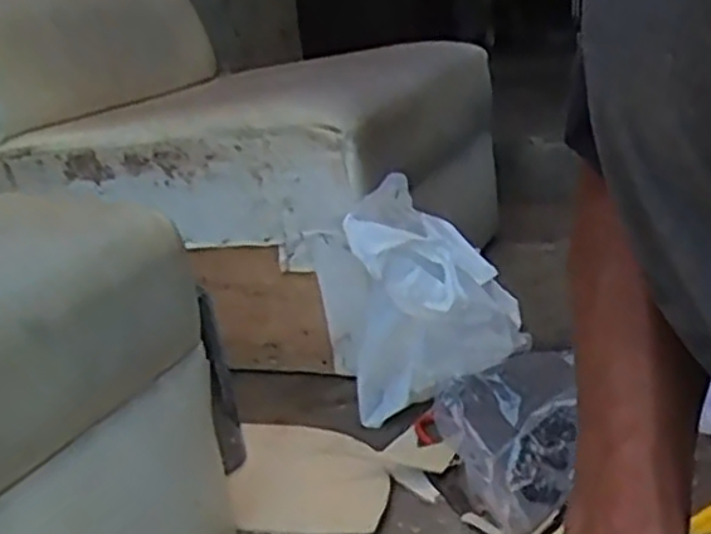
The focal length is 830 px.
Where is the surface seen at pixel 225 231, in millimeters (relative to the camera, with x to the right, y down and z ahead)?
(-142, -39, 922)

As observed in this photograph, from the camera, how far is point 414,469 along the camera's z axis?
716 millimetres

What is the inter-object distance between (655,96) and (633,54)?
0.017 metres

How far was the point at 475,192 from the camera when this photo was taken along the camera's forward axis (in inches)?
48.20

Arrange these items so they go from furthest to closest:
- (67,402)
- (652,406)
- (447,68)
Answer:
(447,68) → (67,402) → (652,406)

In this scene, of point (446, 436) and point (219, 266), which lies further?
point (219, 266)

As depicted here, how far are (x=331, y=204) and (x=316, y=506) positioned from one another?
0.308m

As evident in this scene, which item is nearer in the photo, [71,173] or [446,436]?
[446,436]

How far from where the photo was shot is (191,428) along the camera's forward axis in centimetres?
61.7

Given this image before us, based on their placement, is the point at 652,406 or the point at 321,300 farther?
the point at 321,300

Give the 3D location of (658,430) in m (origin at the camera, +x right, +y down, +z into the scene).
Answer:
(0.124, 0.067, 0.333)

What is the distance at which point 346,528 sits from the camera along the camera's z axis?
66.1 centimetres

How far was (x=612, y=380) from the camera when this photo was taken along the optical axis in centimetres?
35.8

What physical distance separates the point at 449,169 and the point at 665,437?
0.807 metres

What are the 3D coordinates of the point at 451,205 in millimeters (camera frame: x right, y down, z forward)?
(130, -83, 1120)

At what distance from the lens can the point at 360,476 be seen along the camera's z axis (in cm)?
71.8

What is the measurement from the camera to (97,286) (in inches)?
20.09

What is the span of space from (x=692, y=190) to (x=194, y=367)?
0.420 metres

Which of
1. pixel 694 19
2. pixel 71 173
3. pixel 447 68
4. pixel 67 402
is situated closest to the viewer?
pixel 694 19

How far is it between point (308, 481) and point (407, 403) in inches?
4.93

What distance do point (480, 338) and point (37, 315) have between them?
392 millimetres

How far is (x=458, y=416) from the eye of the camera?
0.712 metres

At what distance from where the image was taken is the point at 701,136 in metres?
0.263
